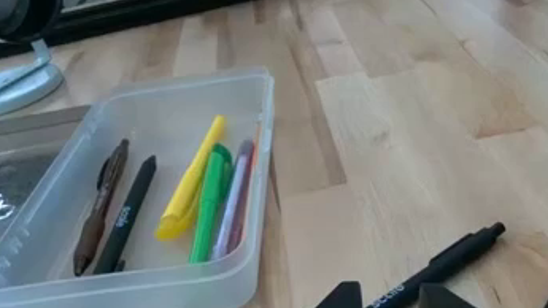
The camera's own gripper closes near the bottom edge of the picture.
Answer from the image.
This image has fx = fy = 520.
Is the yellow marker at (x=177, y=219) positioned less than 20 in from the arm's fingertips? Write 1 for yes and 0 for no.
1
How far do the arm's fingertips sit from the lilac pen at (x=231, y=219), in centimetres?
20.1 cm
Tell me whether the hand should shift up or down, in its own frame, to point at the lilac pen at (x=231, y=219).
down
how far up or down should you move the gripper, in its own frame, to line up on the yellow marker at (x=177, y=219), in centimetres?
down: 5.1 cm
